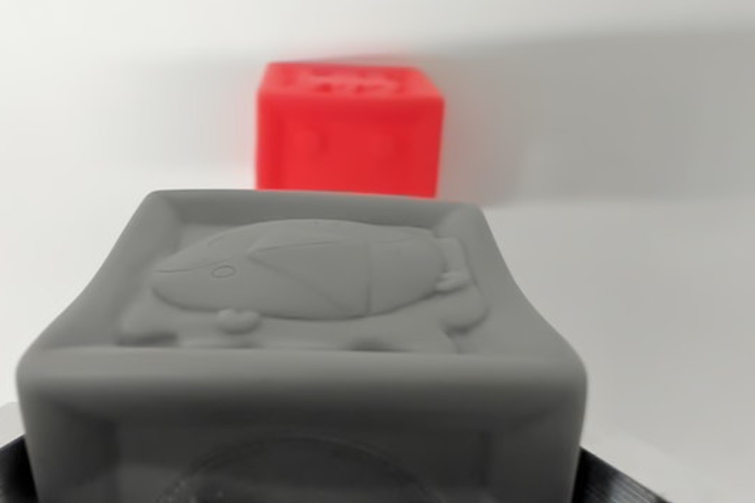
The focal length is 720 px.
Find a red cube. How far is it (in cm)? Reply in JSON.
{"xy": [339, 127], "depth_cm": 20.9}
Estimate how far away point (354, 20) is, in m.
0.249
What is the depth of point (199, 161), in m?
0.264
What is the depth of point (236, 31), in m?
0.251
